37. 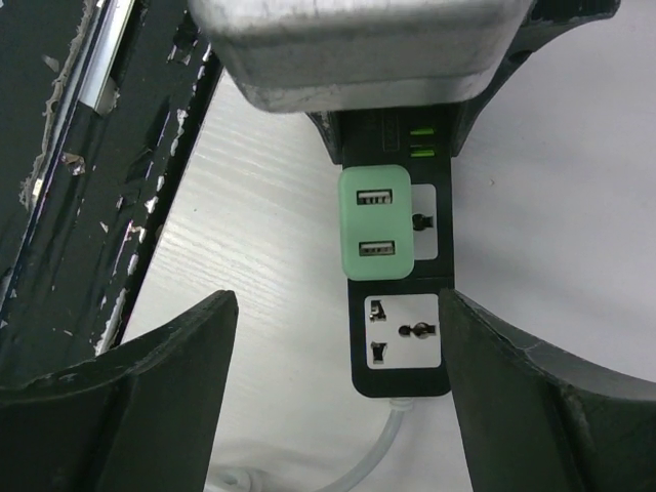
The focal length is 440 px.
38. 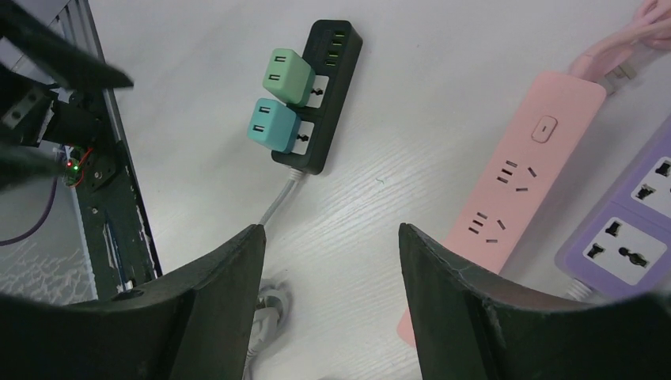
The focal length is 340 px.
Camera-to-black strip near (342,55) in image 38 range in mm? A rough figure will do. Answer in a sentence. The black strip near (342,55) in image 38 sits about 341 mm away.
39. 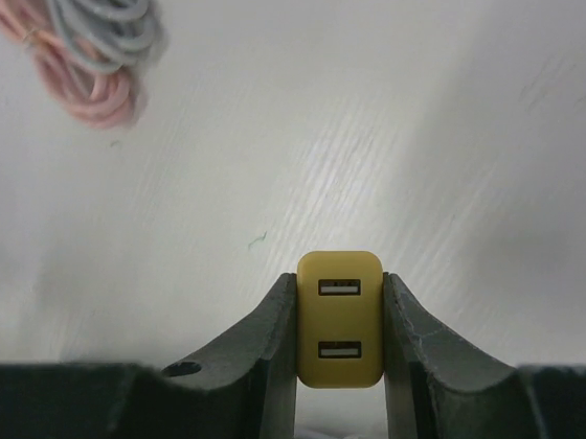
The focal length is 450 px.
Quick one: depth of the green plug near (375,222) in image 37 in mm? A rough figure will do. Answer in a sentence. I'd estimate 153 mm.
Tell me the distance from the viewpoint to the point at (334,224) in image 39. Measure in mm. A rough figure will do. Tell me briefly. Roughly 266 mm.
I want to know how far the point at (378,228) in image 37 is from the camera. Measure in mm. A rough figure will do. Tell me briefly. Depth: 153 mm.
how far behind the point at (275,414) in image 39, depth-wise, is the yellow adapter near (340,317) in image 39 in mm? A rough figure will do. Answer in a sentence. The gap is 52 mm.
